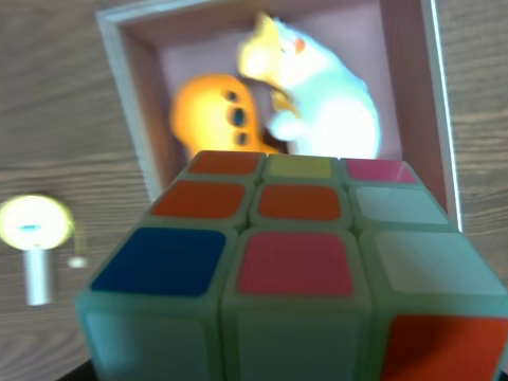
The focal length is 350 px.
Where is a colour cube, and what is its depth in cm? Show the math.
Pixel: (293, 273)
Endpoints: (103, 266), (488, 266)
Size in pixels = 488 - 103 = 385 px
Actual size: about 7.0 cm
Distance from the camera = focal length * actual size / size in pixels = 350 * 7.0 / 385 = 6.4 cm
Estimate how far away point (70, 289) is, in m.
0.321
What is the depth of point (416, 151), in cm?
27.3
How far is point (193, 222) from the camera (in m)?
0.073
